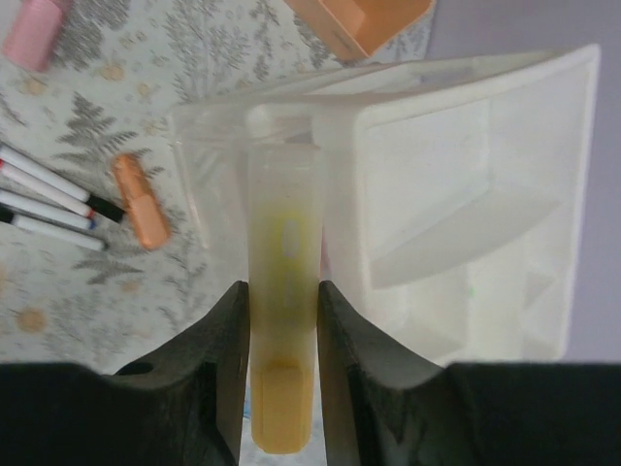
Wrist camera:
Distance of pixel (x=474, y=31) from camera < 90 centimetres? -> yes
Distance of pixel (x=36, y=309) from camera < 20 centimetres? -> no
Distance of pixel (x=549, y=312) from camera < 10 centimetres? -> no
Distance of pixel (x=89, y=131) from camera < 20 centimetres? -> no
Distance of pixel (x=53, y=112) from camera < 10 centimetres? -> no
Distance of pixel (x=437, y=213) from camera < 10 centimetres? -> no
